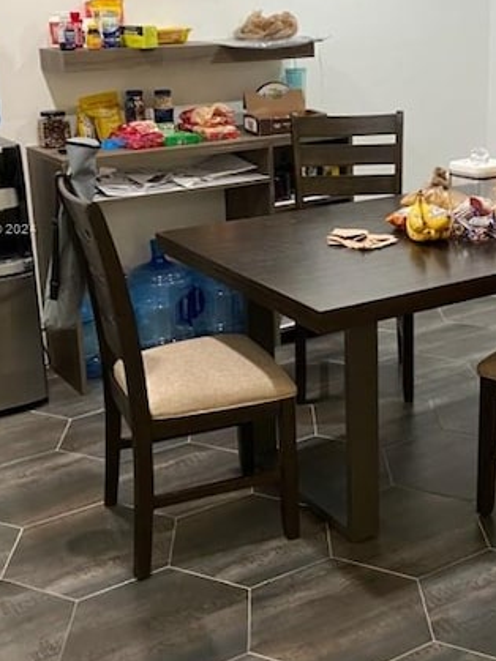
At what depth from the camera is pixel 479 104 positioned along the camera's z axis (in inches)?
193

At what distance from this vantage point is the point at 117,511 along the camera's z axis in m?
2.96

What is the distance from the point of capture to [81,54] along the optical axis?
360 cm

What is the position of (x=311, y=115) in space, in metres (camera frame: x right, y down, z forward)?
(0.25, -0.86, 3.77)

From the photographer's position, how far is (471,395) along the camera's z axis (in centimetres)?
360

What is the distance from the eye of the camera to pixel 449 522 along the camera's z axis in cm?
277

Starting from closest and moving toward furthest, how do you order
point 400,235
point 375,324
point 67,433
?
point 375,324 < point 400,235 < point 67,433

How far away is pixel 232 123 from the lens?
399cm

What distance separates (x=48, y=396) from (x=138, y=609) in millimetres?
1439

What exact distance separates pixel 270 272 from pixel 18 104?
5.58 feet

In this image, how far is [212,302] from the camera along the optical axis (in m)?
4.21

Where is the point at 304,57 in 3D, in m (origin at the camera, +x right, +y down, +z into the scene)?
(0.24, -1.20, 4.13)

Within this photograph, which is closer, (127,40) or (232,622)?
(232,622)

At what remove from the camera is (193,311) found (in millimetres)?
4196

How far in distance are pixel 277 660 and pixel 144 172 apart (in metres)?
2.23

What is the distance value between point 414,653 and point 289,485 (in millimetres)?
581

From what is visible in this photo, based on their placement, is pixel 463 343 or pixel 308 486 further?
pixel 463 343

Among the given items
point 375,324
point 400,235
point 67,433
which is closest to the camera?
point 375,324

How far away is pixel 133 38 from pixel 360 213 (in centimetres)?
123

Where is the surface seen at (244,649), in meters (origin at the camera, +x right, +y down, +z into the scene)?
(0.00, 0.74, 2.34)

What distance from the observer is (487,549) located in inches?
104

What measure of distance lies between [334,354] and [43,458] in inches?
52.6

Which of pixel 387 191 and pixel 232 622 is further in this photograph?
pixel 387 191
